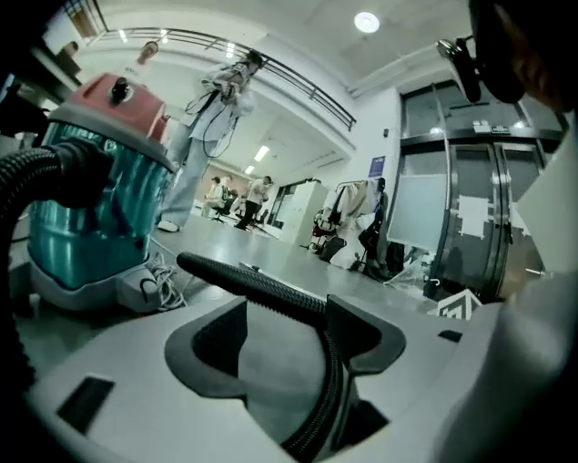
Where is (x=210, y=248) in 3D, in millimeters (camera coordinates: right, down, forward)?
(-487, 106, 792)

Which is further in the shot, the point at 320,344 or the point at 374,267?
the point at 374,267

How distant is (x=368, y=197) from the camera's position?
1858 millimetres

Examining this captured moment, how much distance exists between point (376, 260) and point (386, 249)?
22.3 centimetres

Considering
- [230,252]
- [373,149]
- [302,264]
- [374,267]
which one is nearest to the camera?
[230,252]

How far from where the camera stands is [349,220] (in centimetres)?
213.9

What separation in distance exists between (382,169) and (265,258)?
2532 mm

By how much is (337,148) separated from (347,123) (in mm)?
1024

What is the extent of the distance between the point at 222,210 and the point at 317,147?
3.063 m

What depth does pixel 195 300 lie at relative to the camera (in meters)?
0.328

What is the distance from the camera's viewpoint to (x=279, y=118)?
2.534 meters

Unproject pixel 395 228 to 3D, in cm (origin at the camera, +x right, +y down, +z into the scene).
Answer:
(182.0, -5.2, 203.5)

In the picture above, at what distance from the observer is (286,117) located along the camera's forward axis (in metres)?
2.243

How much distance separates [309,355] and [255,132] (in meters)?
4.376

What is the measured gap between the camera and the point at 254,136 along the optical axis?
136.68 inches

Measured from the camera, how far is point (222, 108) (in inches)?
28.20

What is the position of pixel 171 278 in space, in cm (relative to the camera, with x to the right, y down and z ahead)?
(-38.1, 15.4, 35.8)

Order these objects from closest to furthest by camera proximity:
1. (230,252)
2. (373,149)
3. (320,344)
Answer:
(320,344) < (230,252) < (373,149)

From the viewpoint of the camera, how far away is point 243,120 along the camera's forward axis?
2.809 m

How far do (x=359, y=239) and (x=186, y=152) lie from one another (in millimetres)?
2089

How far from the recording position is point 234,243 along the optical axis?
1.135m

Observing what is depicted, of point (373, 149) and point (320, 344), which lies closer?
point (320, 344)
